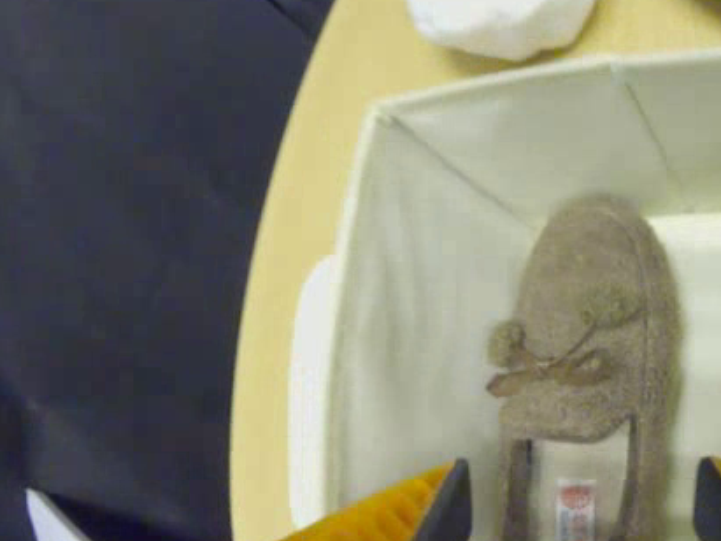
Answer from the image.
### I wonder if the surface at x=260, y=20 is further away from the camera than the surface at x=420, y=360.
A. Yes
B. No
A. Yes

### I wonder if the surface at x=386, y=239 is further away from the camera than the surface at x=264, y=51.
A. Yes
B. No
B. No

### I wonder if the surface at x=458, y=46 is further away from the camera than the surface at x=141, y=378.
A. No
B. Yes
A. No

